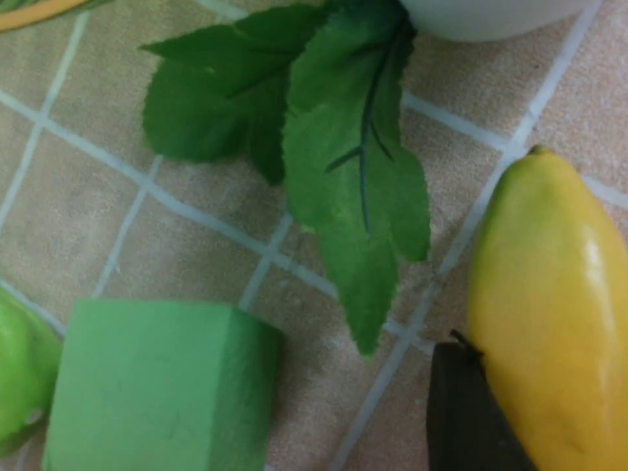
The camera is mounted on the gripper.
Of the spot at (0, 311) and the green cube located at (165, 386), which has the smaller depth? the green cube located at (165, 386)
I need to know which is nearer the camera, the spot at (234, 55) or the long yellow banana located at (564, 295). the long yellow banana located at (564, 295)
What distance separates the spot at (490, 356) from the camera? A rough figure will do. 4 inches
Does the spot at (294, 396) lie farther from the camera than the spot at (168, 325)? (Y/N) Y
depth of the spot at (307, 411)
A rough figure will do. 5 inches
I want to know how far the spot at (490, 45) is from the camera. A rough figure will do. 5 inches
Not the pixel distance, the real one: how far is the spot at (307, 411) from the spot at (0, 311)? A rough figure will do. 3 inches
